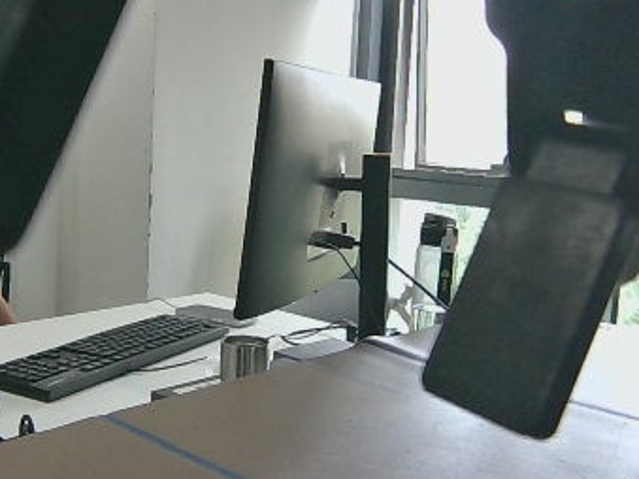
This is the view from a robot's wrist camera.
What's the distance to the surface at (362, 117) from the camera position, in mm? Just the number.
1391

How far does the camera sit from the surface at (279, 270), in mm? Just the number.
1134

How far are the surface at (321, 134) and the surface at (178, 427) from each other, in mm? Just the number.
546

